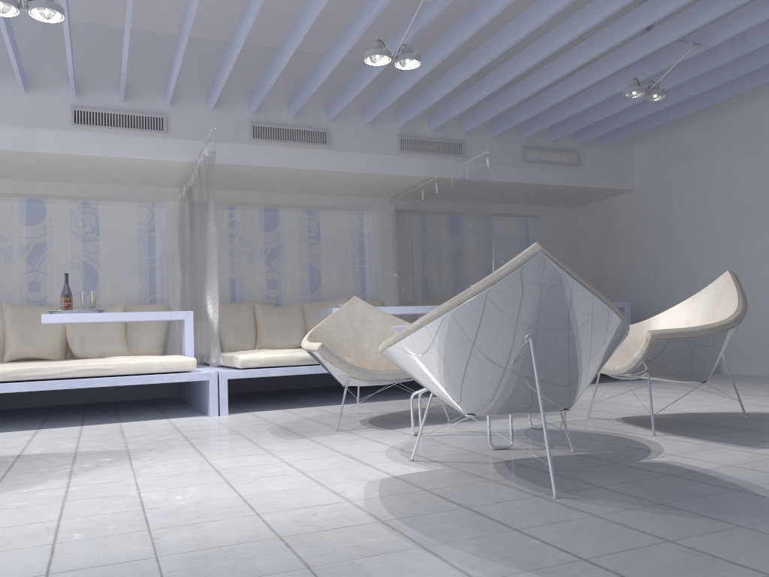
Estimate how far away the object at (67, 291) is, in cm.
509.4
